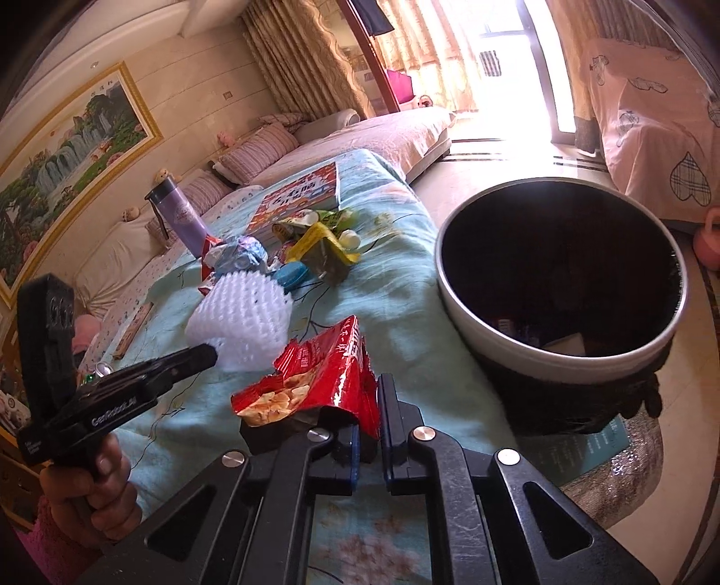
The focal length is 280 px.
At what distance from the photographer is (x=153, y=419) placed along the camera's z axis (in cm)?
23.2

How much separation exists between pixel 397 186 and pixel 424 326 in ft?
0.880

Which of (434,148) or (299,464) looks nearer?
(299,464)

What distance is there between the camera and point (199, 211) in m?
1.750

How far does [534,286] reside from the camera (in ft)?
0.874

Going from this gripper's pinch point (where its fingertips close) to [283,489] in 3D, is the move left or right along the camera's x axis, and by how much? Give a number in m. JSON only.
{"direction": "left", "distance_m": 0.021}

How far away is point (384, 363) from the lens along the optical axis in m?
0.171

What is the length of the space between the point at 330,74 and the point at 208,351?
8.595 feet

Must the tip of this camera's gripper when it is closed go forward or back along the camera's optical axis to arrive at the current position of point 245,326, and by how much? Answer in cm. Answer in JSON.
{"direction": "forward", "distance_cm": 3.7}

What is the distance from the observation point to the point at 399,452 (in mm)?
74

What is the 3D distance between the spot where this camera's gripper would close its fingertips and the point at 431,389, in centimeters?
3.9

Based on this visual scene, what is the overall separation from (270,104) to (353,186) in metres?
2.869

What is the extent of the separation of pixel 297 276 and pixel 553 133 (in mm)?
2179

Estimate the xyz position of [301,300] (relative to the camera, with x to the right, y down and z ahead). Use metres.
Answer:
(-0.062, -0.009, 0.265)

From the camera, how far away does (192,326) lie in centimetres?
17.1

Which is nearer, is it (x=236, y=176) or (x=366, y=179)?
(x=366, y=179)

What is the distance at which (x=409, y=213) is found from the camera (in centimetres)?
29.6

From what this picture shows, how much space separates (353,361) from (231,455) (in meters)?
0.061

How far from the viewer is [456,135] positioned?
2047 mm

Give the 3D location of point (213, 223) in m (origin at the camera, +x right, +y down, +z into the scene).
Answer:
(-0.451, -0.254, 0.709)

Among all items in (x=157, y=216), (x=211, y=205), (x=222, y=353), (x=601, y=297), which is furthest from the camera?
(x=211, y=205)

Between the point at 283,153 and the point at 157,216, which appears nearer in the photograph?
the point at 157,216

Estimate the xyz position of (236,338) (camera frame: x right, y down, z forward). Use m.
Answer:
(-0.085, 0.019, 0.167)

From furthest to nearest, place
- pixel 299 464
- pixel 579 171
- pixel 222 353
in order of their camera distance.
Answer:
pixel 579 171
pixel 222 353
pixel 299 464

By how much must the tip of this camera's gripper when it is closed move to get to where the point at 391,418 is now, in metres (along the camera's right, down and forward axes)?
(0.008, 0.000, -0.041)

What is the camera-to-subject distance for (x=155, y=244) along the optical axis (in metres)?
1.675

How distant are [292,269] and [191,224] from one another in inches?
14.21
